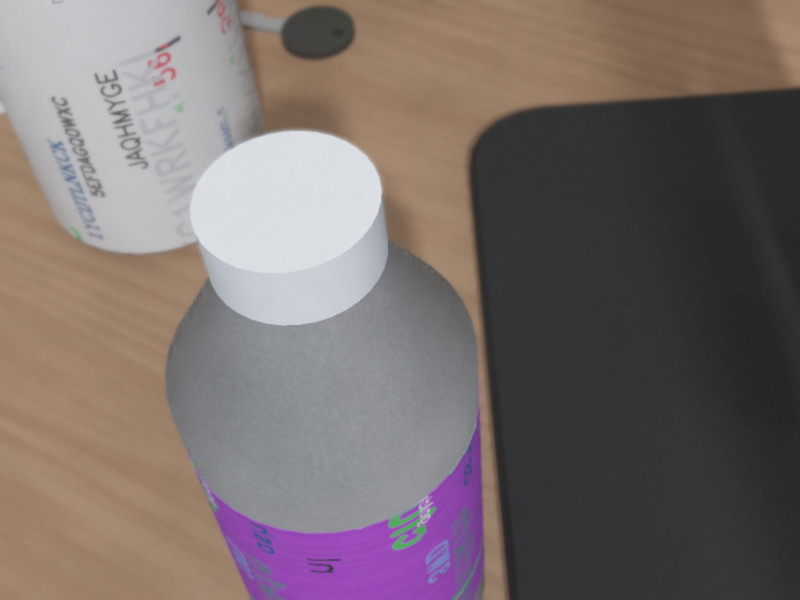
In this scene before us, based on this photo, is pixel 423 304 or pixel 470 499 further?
pixel 470 499

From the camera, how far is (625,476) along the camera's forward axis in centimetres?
28.9

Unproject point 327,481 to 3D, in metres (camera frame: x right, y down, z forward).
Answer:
(-0.012, 0.031, 0.192)

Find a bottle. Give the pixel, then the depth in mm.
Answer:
(327,384), 185 mm

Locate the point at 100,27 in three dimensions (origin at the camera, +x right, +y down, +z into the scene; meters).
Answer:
(-0.075, -0.069, 0.286)

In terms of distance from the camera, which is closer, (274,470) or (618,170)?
(274,470)

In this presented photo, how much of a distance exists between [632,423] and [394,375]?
126 mm

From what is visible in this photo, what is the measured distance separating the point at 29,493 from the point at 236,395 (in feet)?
0.478

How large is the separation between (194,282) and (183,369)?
0.503 ft

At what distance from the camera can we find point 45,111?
310 millimetres

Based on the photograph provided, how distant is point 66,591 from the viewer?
291 mm

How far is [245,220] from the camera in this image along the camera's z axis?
0.175 metres

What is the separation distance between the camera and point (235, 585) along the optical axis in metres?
0.289

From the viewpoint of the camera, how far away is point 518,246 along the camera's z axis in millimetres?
338

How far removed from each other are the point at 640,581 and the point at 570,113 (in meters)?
0.162

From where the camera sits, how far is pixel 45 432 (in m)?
0.322

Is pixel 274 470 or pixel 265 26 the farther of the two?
pixel 265 26

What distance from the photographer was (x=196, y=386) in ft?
0.646
